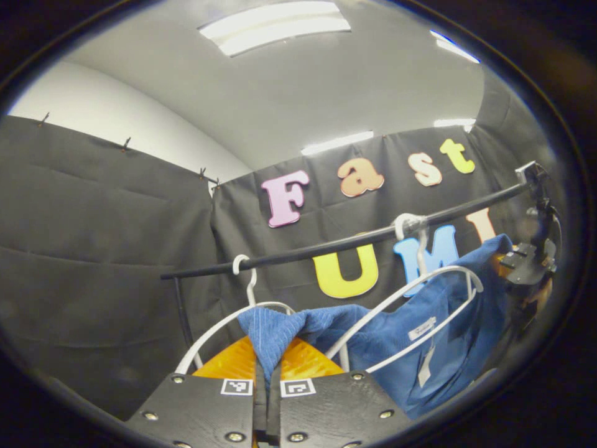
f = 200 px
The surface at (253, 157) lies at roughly 3149 mm from the camera.
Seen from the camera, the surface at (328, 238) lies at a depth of 1035 mm.
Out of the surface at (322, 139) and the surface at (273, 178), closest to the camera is the surface at (273, 178).
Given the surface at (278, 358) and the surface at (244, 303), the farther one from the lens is the surface at (244, 303).
